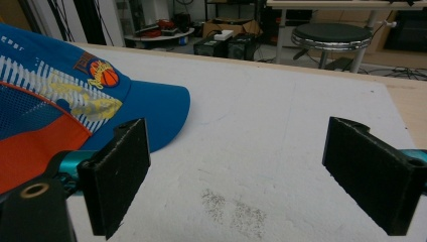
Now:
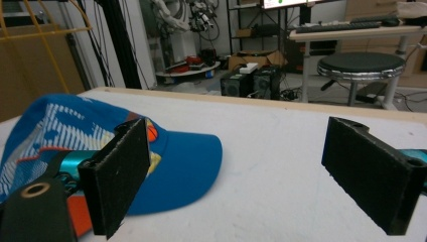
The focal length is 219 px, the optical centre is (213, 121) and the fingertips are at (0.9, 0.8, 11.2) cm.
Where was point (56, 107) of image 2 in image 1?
out of view
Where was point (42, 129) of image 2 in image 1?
out of view
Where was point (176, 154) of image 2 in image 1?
[140, 102]
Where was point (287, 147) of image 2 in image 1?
[257, 101]
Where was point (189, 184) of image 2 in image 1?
[154, 131]
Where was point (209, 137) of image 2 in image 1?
[178, 88]
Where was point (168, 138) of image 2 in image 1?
[131, 85]
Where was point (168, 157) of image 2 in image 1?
[130, 104]
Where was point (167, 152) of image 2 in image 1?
[129, 99]
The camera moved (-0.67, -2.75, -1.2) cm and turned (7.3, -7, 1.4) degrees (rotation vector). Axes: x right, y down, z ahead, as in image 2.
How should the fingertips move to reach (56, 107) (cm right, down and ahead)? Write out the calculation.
Same point in image 1: out of view, so can't triangulate
Estimated depth ≈ 19.8 cm
Right of the camera = (x - centre x) * depth / focal length = (56 - 213) * 19.8 / 219 = -14.2 cm
Down from the camera = (y - centre y) * depth / focal length = (107 - 121) * 19.8 / 219 = -1.3 cm
From the fingertips = (right, down, depth) - fingertips = (-14.2, -1.3, 19.8) - (0.9, 0.8, 11.2) = (-15.1, -2.1, 8.6) cm
Between the fingers? no
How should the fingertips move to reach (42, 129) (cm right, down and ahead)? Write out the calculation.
Same point in image 1: out of view, so can't triangulate
Estimated depth ≈ 19.3 cm
Right of the camera = (x - centre x) * depth / focal length = (42 - 213) * 19.3 / 219 = -15.1 cm
Down from the camera = (y - centre y) * depth / focal length = (129 - 121) * 19.3 / 219 = 0.7 cm
From the fingertips = (right, down, depth) - fingertips = (-15.1, 0.7, 19.3) - (0.9, 0.8, 11.2) = (-16.0, -0.1, 8.1) cm
Between the fingers? no
